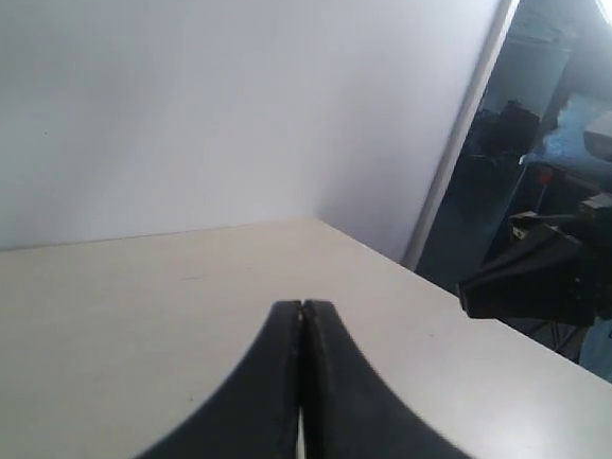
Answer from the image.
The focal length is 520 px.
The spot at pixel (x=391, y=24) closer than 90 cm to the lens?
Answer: No.
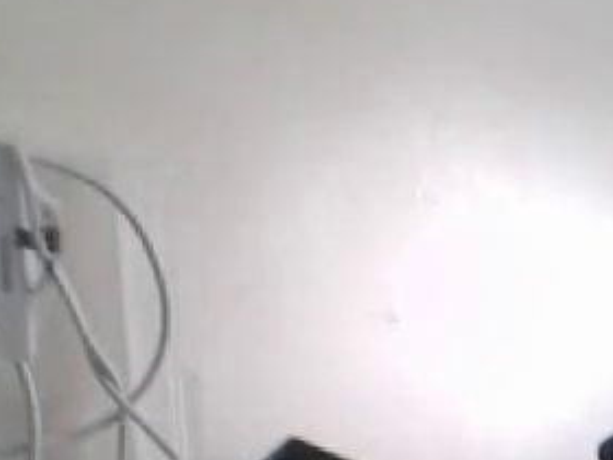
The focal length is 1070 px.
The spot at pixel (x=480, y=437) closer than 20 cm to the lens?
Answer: No.
